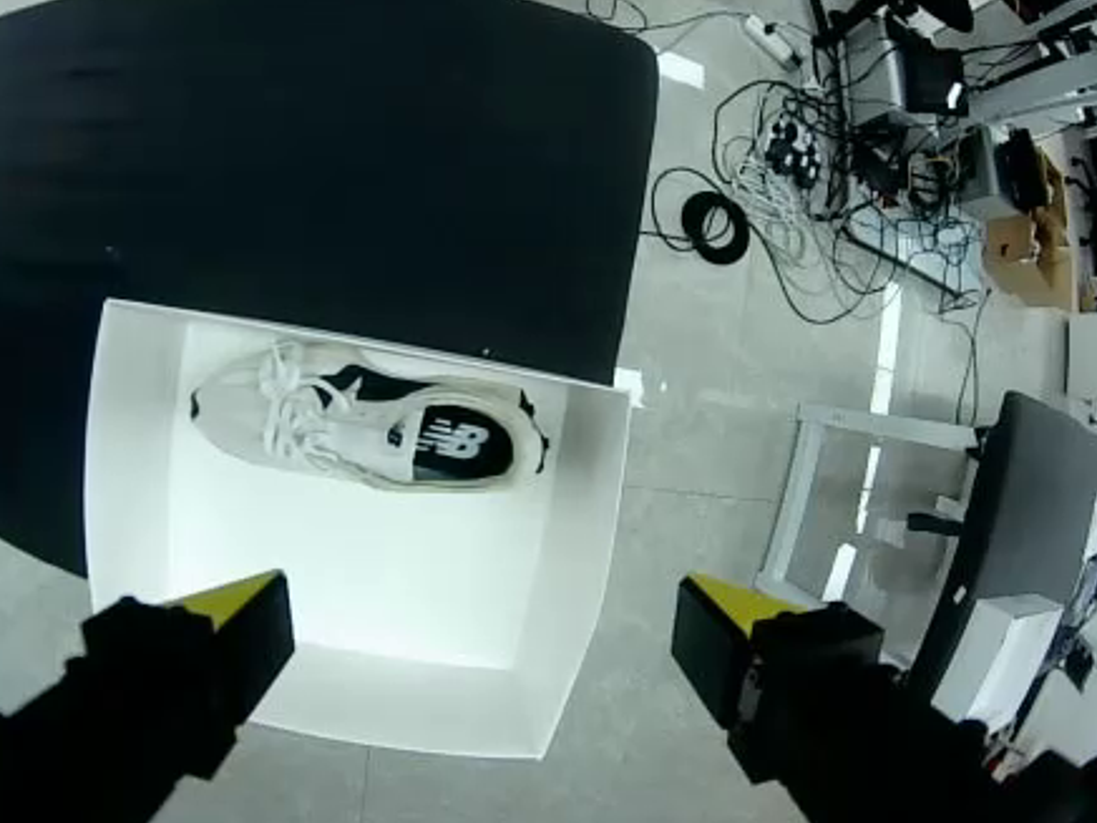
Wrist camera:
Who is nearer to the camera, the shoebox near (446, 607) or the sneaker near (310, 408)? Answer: The sneaker.
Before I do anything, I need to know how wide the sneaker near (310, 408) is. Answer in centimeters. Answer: 8.4 cm.
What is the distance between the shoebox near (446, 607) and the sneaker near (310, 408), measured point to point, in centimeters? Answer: 23.7 cm.
